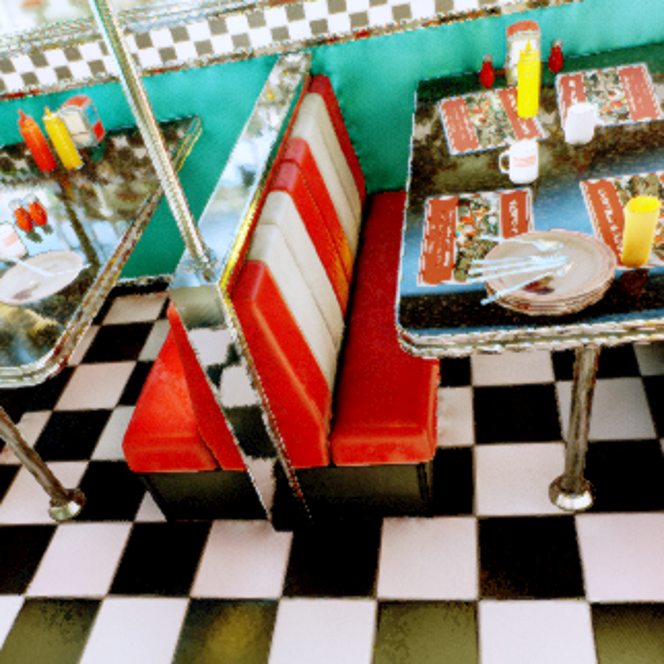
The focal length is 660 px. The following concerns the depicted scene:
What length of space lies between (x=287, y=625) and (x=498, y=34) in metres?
2.41

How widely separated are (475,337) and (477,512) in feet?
3.01

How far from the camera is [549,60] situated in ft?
9.03

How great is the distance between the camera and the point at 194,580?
7.45 feet

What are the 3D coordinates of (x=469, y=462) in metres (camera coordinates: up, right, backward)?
(-0.51, 0.52, -2.46)

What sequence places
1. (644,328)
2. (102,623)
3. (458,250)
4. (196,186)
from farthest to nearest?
1. (196,186)
2. (102,623)
3. (458,250)
4. (644,328)

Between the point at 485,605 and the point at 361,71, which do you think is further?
the point at 361,71

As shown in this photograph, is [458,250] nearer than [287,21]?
Yes

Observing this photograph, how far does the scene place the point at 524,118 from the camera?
2.50m

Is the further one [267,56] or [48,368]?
[267,56]

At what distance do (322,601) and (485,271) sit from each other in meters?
1.20

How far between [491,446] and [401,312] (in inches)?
39.1

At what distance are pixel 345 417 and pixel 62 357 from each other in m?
0.88

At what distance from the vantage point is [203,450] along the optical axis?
87.2 inches

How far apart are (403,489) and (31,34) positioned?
253 centimetres

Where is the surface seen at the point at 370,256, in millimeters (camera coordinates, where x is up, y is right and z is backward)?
(291, 162, -2849)

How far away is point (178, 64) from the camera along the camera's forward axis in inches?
121

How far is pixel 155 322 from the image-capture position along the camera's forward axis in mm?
3636

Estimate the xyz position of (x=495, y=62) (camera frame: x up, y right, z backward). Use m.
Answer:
(1.07, 0.67, -2.92)

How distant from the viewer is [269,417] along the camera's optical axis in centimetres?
200

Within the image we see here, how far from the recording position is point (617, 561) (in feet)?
6.63

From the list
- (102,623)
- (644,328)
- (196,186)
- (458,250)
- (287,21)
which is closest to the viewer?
(644,328)

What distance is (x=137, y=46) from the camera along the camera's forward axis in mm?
3060
